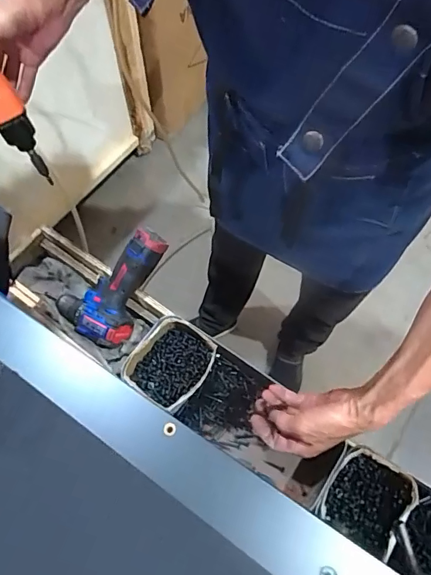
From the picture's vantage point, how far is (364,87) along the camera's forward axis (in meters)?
0.253

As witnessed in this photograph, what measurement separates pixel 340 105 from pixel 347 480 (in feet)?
1.651

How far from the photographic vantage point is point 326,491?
579 mm

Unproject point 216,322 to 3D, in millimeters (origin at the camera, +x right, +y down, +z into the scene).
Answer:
(3, 99, 1268)

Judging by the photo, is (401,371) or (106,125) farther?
(106,125)

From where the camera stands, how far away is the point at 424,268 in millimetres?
1252

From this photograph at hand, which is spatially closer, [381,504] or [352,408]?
[352,408]

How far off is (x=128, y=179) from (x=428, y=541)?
135.9 cm

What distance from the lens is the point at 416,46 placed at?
0.741 ft

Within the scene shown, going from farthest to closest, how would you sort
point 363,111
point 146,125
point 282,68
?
point 146,125
point 282,68
point 363,111

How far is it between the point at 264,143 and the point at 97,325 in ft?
1.254

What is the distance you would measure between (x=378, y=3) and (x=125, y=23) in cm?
115.7

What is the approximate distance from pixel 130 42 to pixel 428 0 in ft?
3.931

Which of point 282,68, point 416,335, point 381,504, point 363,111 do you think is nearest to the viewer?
point 363,111

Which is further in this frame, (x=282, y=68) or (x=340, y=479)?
(x=340, y=479)

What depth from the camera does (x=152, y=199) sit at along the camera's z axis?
5.144 feet

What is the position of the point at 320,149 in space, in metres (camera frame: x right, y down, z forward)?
(0.070, -0.092, 0.303)

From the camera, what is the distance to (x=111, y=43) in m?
1.216

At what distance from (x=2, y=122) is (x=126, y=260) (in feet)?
0.811

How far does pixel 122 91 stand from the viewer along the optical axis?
4.320 feet

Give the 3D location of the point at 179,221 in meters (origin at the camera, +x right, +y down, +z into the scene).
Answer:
(-0.123, -0.221, 1.519)

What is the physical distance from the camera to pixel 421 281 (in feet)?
4.106

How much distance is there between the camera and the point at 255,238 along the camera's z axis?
71.5 cm
